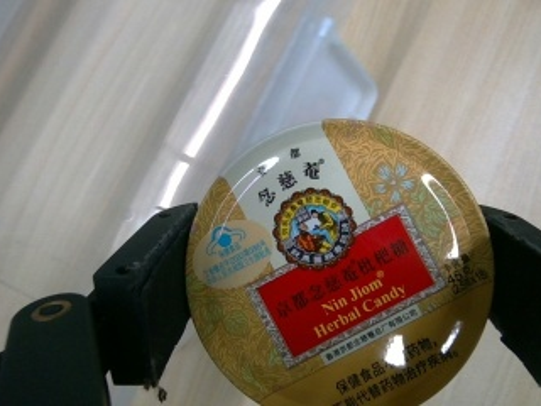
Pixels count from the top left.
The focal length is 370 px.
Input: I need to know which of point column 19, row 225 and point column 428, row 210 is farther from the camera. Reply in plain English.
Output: Point column 19, row 225 is deeper.
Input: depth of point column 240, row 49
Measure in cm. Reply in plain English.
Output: Roughly 24.4 centimeters.
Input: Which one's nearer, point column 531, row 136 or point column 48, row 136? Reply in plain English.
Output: Should be point column 531, row 136.
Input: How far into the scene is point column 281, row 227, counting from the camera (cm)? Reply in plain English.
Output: Maybe 7.9 centimeters.
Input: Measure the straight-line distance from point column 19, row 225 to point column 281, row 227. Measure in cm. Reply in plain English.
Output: It's about 23.4 centimeters.
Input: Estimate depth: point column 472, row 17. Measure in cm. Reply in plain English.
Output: 23.0 centimeters or so.
